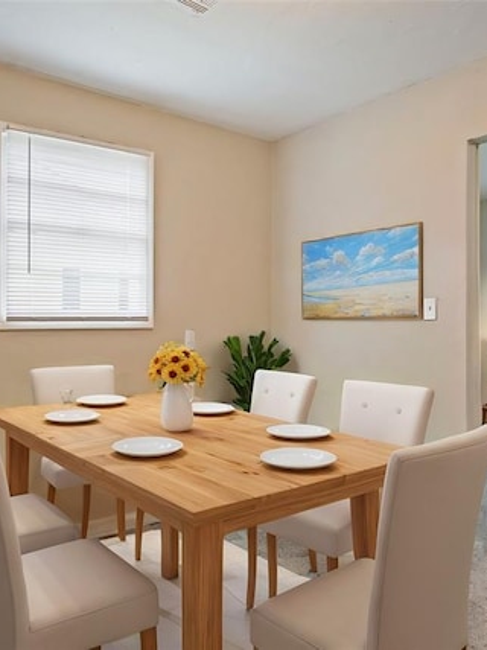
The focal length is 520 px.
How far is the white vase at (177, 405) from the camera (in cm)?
193.0
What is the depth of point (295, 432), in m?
1.86
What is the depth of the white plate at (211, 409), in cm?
232.2
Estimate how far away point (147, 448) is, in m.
1.61
